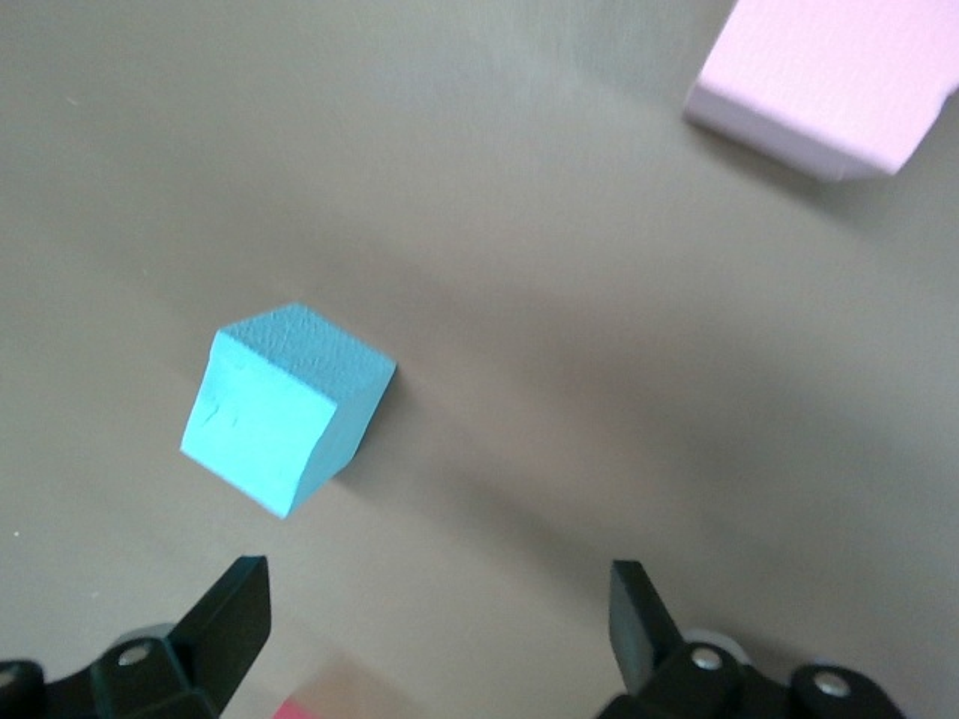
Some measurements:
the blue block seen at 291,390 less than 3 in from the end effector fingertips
No.
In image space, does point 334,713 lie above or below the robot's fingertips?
Below.
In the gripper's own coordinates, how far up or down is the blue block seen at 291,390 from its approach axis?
Up 1.6 in.
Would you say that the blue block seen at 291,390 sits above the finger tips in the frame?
Yes.
